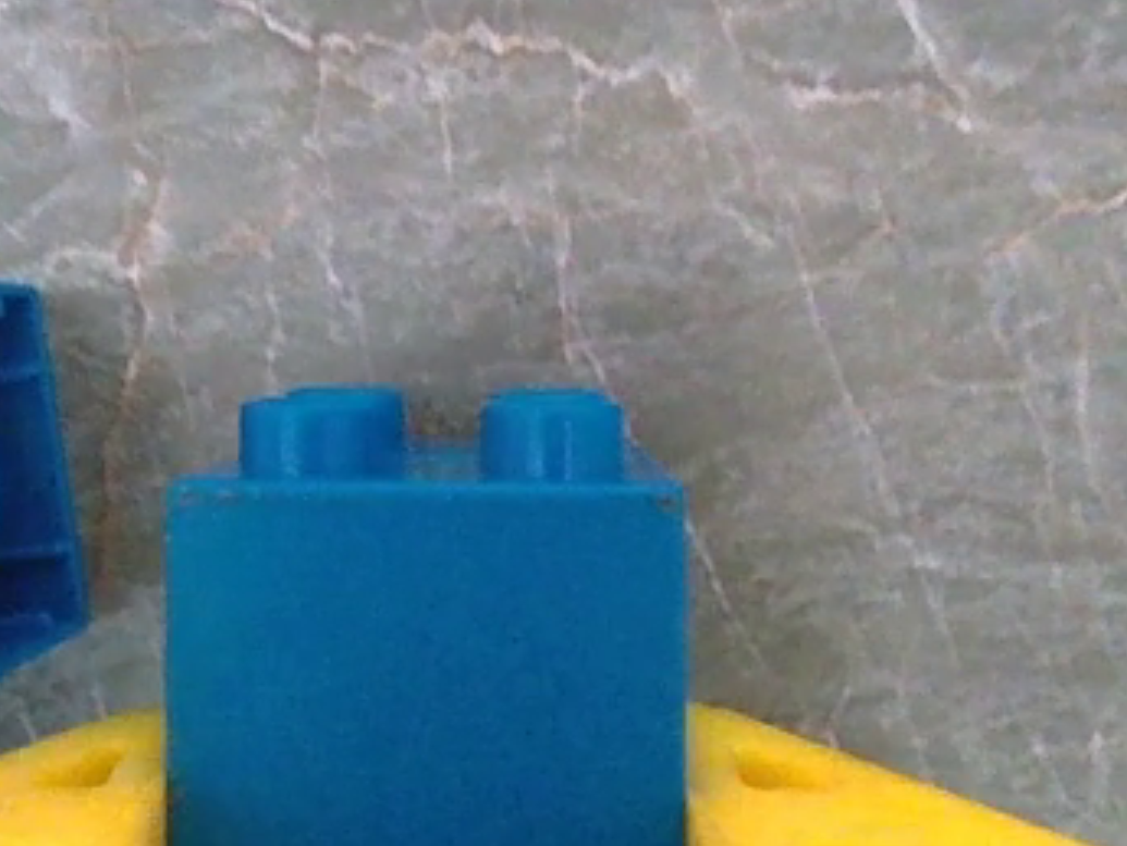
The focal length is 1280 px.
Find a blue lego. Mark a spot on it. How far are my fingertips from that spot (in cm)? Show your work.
Where the fingertips would meet: pixel (439, 773), depth ~ 9.3 cm
Blue lego: pixel (423, 648), depth ~ 7.6 cm
Ahead = object depth - fingertip depth = 7.6 - 9.3 = -1.7 cm
Right of the fingertips ~ -0.1 cm
Down from the fingertips ~ -1.4 cm
Distance = sqrt(ahead**2 + right**2 + down**2) = sqrt((-1.7)**2 + (-0.1)**2 + (-1.4)**2) = 2.2 cm
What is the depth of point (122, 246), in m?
0.116
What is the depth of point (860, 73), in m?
0.110
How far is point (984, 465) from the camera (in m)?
0.108
